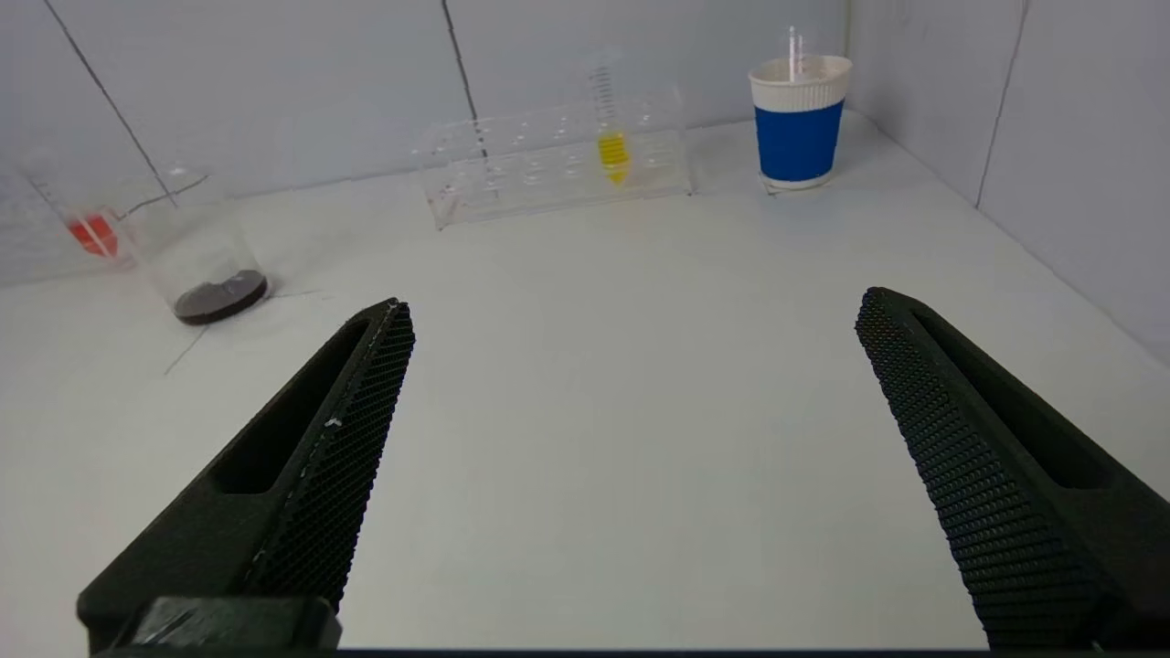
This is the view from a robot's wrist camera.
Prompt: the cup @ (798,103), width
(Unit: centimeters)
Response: 6.2 centimeters

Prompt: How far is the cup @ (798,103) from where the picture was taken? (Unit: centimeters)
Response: 45.0 centimeters

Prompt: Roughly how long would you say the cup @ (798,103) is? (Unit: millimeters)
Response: 102 millimeters

